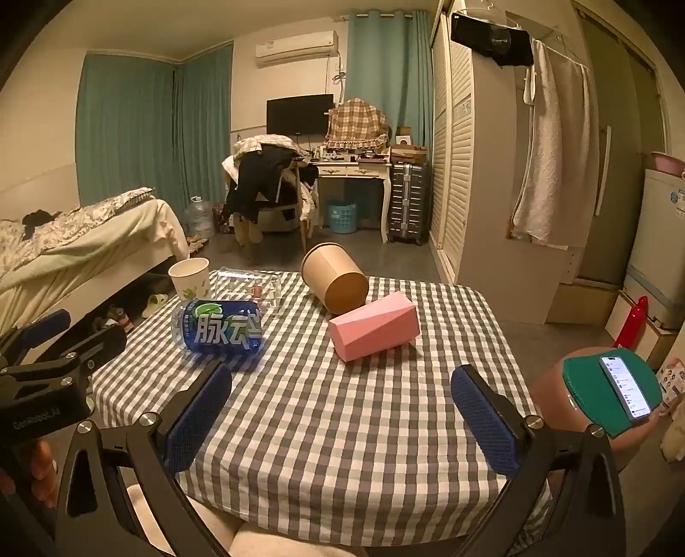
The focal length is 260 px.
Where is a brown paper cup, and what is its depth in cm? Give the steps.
Position in the image: (334, 277)
Opposite edges: (315, 294), (354, 263)
Size in the image = sqrt((354 - 315)^2 + (294 - 263)^2) = 50 px
Real size ≈ 7.3 cm
Distance = focal length * real size / size in the image = 260 * 7.3 / 50 = 38.0 cm
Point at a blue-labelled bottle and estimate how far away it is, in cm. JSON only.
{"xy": [203, 325], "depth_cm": 28.0}
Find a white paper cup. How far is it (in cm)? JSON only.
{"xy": [189, 275], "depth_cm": 34.8}
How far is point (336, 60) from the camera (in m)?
1.955
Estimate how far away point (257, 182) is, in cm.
147.1
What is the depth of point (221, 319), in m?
0.282
